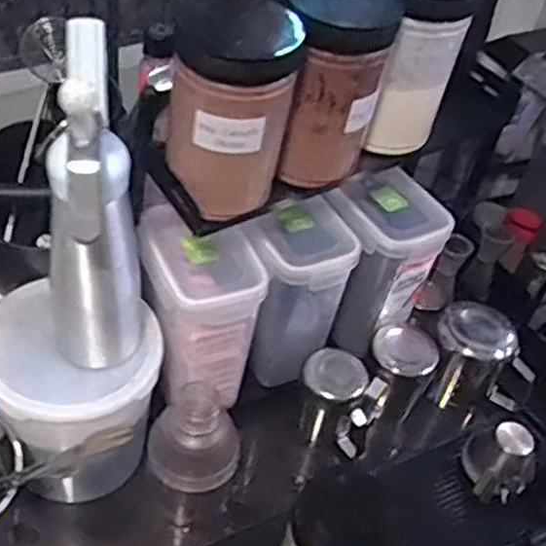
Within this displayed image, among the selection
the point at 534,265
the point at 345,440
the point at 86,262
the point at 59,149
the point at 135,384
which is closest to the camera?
the point at 59,149

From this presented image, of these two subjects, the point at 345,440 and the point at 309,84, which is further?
the point at 345,440

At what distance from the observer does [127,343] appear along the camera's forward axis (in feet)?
2.338

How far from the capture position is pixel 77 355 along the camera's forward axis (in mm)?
690

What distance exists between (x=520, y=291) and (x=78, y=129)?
0.730 meters

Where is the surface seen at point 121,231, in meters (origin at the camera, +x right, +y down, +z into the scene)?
(-0.125, -0.034, 0.614)

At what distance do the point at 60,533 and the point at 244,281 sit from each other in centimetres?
32.7

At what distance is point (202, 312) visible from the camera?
0.692 m

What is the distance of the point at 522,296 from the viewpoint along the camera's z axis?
1.052 metres

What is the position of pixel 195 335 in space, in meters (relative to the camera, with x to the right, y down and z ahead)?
(-0.076, 0.060, 0.730)

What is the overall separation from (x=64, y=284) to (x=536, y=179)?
0.729m

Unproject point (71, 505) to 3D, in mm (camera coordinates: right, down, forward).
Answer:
(-209, 241, 773)

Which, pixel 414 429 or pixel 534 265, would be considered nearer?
pixel 414 429

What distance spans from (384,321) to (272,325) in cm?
13.8

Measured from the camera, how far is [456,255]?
977 millimetres

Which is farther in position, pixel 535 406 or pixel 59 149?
pixel 535 406

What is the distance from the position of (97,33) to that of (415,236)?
415 millimetres

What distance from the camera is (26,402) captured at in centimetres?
64.7

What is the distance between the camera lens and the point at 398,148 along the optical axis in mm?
760

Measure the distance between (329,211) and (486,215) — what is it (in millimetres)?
356

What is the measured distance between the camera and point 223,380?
0.799 meters

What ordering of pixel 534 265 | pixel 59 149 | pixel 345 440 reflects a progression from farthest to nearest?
1. pixel 534 265
2. pixel 345 440
3. pixel 59 149

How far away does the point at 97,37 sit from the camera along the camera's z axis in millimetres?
541
